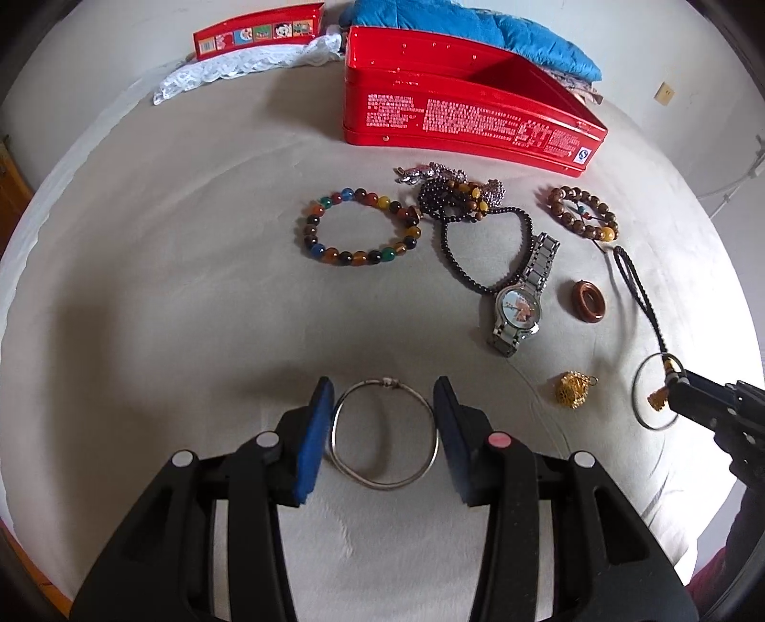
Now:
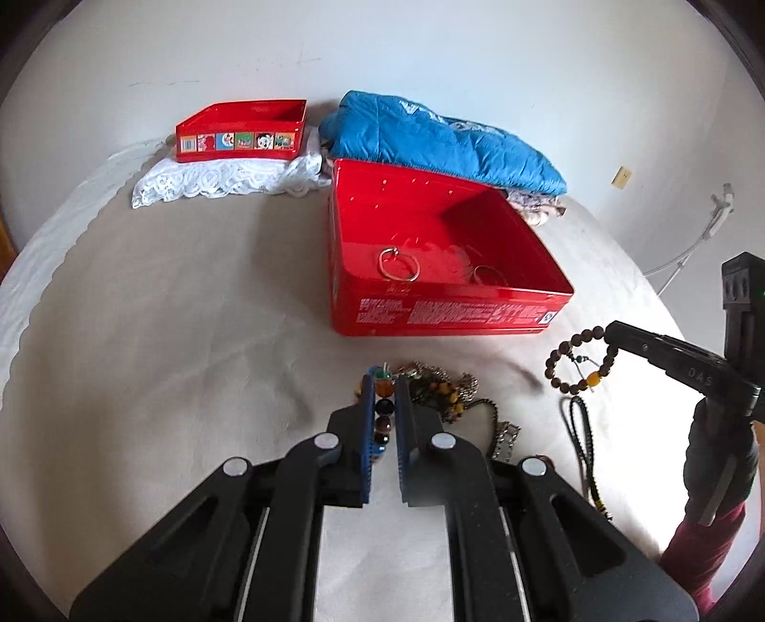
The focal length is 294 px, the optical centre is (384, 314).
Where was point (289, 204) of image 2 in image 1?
[308, 70]
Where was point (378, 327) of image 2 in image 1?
[391, 134]
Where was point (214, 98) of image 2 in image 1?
[229, 16]
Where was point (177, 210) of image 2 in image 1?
[197, 92]
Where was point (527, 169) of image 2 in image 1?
[556, 49]
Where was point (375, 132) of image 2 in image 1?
[393, 10]
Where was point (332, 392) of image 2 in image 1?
[336, 184]
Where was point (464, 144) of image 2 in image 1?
[487, 22]
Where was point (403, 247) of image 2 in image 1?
hidden
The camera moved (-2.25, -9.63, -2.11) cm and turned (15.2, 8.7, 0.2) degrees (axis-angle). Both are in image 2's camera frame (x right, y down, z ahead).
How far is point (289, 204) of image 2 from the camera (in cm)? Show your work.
Match in image 1: (308, 70)
Lens distortion: too large to triangulate
Estimated depth ≈ 36.5 cm
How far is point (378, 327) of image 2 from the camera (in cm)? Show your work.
Match in image 1: (391, 134)
Lens distortion: too large to triangulate
Estimated depth ≈ 25.0 cm
